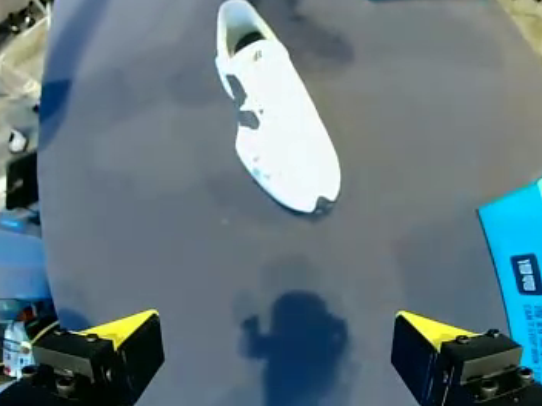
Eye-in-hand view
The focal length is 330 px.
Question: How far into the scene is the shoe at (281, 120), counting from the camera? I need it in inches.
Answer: about 14.0 in

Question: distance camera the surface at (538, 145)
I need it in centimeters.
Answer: about 41.1 cm

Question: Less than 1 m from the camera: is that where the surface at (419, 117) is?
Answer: yes

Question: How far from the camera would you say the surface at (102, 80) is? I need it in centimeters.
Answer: about 48.1 cm

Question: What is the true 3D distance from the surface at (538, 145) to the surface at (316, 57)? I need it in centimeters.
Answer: about 41.2 cm

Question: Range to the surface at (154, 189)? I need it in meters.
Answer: about 0.432 m

